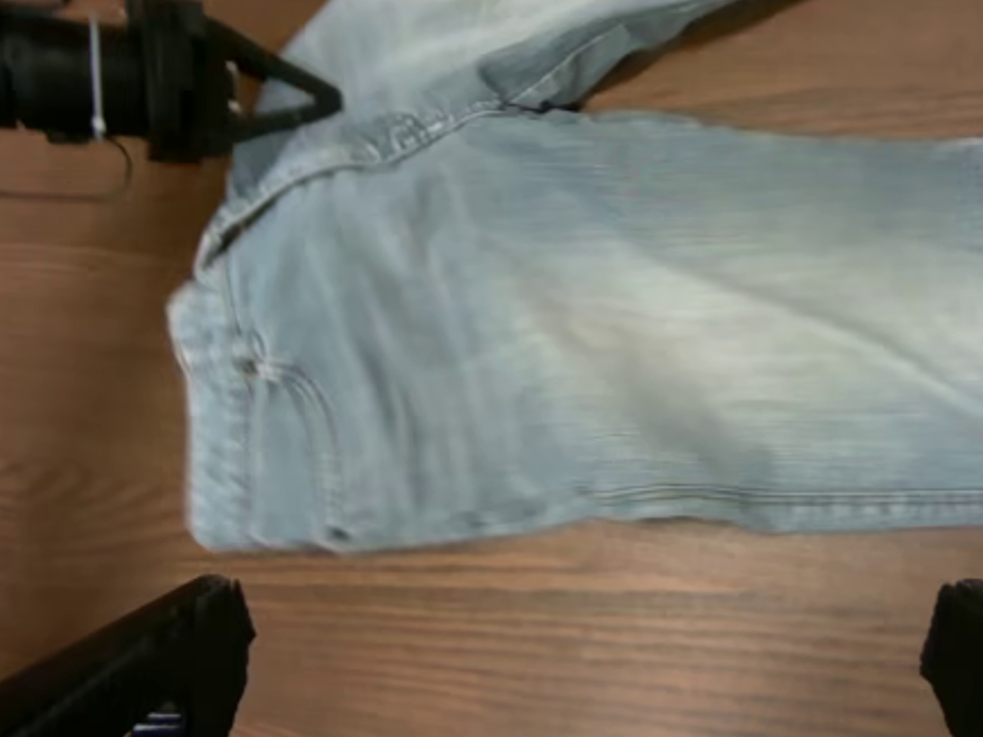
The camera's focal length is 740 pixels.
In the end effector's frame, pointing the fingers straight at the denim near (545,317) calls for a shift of 0.025m left and 0.083m down.
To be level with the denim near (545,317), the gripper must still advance 0.309m.
